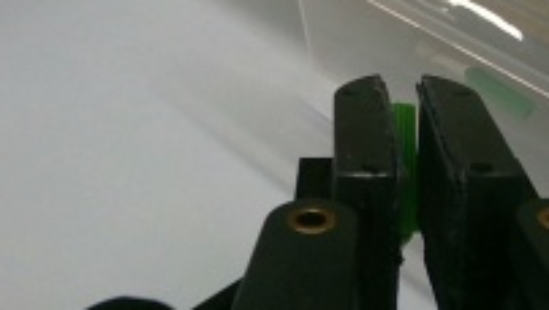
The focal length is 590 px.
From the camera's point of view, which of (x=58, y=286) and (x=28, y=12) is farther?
(x=28, y=12)

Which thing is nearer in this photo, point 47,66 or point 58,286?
point 58,286

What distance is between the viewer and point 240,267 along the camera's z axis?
0.659 ft

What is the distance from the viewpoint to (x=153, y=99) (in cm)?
24.4

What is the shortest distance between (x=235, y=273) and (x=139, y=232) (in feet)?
0.124

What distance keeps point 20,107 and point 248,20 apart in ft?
0.326

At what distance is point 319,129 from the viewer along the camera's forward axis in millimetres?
223

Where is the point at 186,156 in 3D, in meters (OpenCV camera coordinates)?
(-0.032, 0.000, 0.227)

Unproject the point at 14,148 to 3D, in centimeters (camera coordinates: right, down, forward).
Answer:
(-9.9, -0.4, 24.2)

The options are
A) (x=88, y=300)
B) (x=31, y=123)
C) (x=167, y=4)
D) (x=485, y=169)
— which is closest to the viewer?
(x=485, y=169)

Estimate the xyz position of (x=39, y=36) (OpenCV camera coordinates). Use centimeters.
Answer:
(-10.4, -5.3, 27.4)

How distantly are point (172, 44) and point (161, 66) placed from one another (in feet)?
0.041

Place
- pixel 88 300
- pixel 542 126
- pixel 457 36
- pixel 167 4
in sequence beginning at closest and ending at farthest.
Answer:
1. pixel 457 36
2. pixel 542 126
3. pixel 88 300
4. pixel 167 4

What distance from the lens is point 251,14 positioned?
0.260 m

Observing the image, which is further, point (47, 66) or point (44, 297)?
point (47, 66)

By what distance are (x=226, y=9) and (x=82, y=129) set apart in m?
0.079

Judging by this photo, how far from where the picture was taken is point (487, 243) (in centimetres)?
6.8

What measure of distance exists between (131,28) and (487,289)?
8.97 inches

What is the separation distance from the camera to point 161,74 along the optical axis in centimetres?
25.0

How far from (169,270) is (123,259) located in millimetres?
17

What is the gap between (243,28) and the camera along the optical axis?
0.257m

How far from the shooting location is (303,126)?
0.739 feet

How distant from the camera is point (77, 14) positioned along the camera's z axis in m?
0.278
